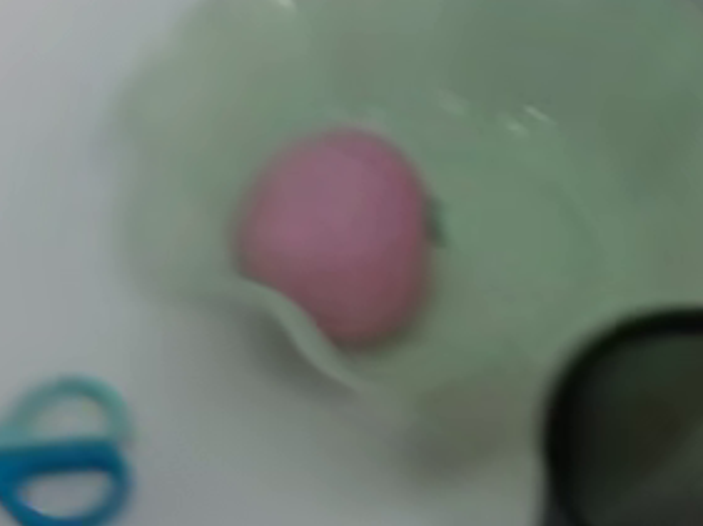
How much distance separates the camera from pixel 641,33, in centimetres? 52.4 cm.
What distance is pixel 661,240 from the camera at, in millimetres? 502 mm.
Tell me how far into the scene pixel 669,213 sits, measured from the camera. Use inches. 19.9 in.
